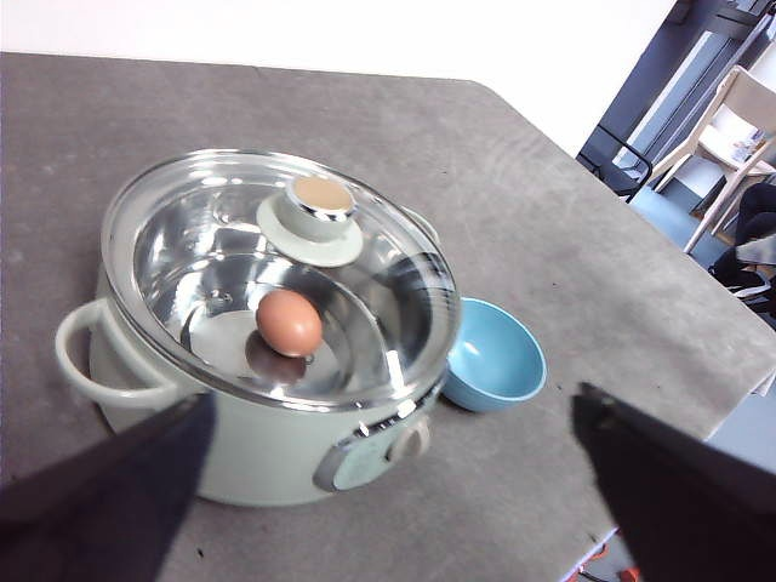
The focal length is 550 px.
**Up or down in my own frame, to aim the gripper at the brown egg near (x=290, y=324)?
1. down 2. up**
1.

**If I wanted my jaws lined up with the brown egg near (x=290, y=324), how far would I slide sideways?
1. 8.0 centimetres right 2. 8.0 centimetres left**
2.

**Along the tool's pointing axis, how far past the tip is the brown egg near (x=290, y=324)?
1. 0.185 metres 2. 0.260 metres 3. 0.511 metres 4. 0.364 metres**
2.

